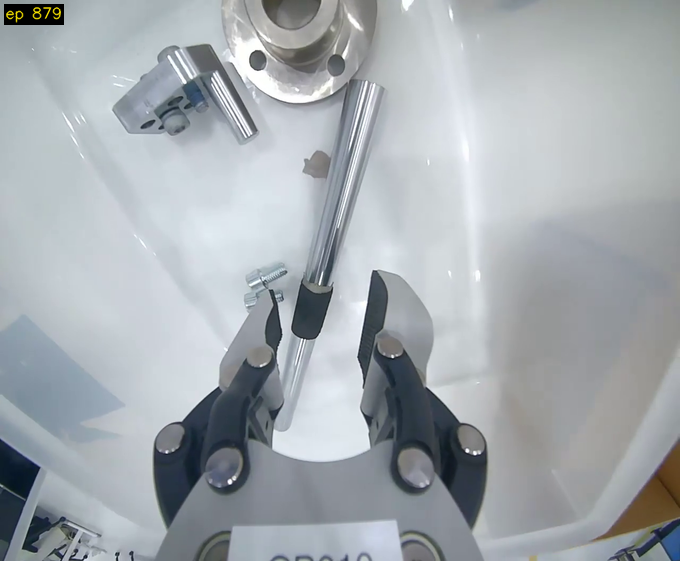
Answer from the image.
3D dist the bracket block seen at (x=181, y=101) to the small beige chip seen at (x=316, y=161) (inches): 2.3
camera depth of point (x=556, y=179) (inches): 4.7
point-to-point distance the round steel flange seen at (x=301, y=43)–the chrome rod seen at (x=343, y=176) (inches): 2.0
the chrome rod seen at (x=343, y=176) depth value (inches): 4.5
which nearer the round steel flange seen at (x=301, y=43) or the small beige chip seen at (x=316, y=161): round steel flange
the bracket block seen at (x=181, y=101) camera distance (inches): 3.6
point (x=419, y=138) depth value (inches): 4.5
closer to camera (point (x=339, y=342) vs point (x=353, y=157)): point (x=353, y=157)
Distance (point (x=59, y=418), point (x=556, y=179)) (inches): 17.9
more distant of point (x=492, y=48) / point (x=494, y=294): point (x=494, y=294)
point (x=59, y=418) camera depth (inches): 9.4
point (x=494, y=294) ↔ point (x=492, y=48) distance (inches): 4.9
